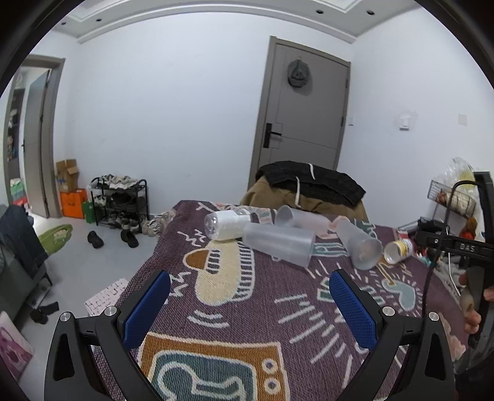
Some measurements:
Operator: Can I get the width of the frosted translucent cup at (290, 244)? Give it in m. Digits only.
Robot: 0.066
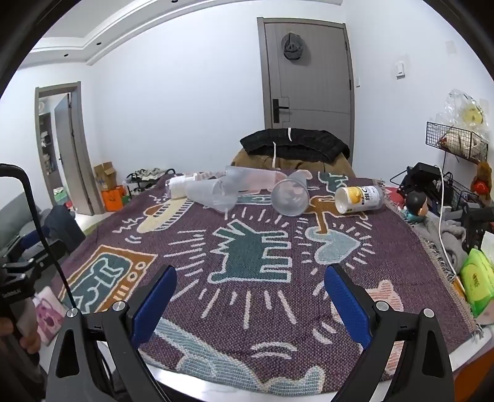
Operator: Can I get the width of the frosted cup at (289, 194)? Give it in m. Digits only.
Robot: 0.084
